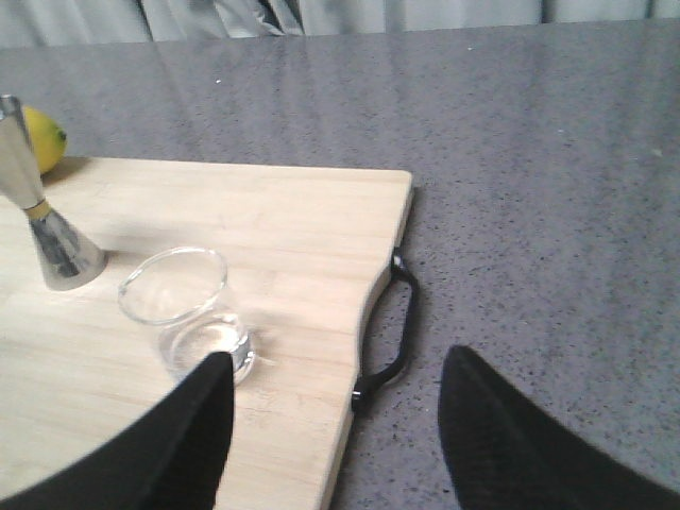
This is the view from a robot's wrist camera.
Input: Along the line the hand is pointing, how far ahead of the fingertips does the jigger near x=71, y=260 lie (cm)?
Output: roughly 21.0cm
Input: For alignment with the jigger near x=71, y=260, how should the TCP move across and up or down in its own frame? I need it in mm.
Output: left: 170mm, down: 56mm
